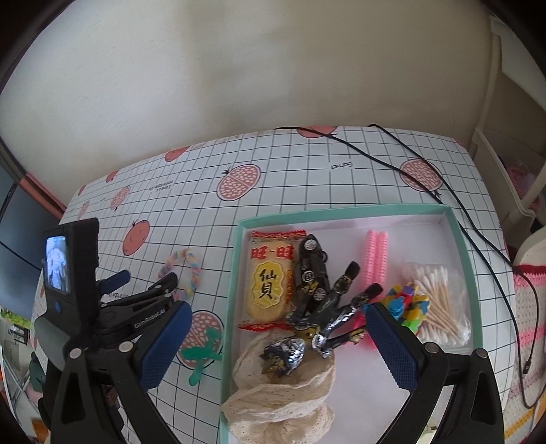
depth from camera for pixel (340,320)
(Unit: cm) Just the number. 13.1
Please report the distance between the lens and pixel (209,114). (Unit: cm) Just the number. 38.7
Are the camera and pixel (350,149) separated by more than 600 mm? Nope
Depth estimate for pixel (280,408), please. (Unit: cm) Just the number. 10.4
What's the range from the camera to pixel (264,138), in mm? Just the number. 322
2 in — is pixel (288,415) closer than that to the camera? Nope
